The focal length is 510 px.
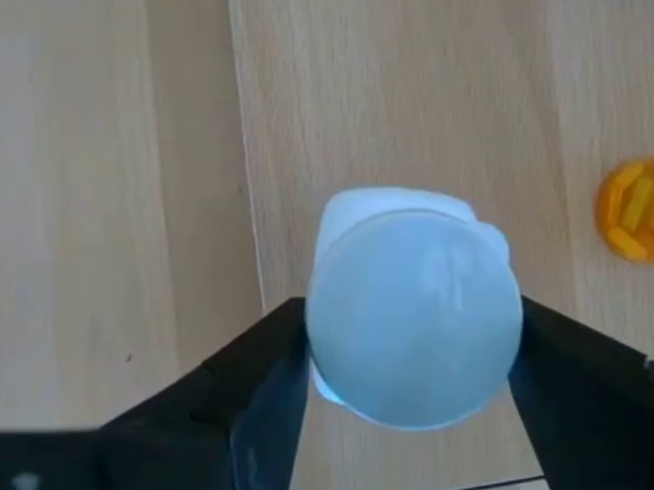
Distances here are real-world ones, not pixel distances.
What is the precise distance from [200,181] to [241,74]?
0.06 metres

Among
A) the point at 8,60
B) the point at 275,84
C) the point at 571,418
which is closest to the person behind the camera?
the point at 571,418

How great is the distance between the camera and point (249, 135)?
0.558ft

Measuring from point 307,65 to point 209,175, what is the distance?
68 mm

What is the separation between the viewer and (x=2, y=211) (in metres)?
0.21

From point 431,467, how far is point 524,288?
0.231 feet

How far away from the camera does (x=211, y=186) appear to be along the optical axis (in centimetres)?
21.3

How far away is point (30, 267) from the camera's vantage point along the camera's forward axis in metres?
0.21

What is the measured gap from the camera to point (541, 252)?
0.17 metres

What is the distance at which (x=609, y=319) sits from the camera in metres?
0.18

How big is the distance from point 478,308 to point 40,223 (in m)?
0.19

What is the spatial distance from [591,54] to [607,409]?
0.15 metres

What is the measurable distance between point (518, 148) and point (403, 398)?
0.381 ft

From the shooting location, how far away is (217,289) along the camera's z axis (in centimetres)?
21.4

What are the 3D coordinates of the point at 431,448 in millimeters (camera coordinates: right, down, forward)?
(37, 71, 177)

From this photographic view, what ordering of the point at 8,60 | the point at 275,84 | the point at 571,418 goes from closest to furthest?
the point at 571,418 → the point at 275,84 → the point at 8,60

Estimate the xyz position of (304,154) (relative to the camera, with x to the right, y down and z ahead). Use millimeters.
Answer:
(-7, -30, 170)

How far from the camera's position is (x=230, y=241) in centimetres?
21.4

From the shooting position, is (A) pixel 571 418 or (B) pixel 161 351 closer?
(A) pixel 571 418

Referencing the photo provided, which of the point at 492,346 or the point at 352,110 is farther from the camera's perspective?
the point at 352,110

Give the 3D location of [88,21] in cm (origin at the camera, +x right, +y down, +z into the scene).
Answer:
(-9.7, -9.1, 20.9)

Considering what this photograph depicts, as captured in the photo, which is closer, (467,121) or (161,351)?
(467,121)

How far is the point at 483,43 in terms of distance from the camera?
170mm
